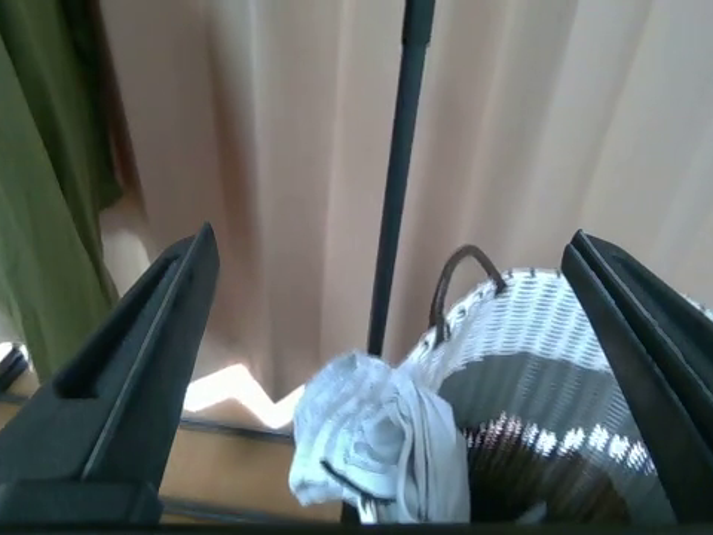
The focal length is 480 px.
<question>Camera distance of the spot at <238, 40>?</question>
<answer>0.623 m.</answer>
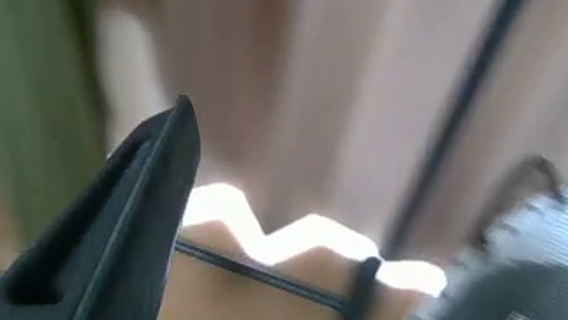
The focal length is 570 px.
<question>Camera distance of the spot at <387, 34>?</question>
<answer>0.718 m.</answer>
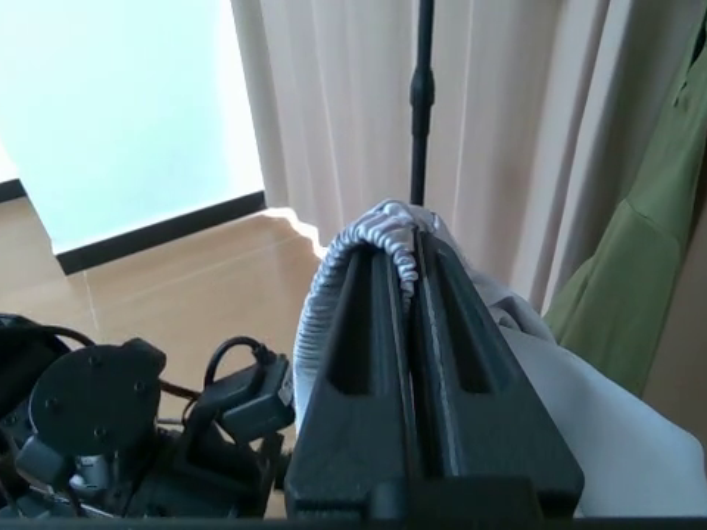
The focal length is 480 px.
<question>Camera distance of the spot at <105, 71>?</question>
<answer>1.591 m.</answer>
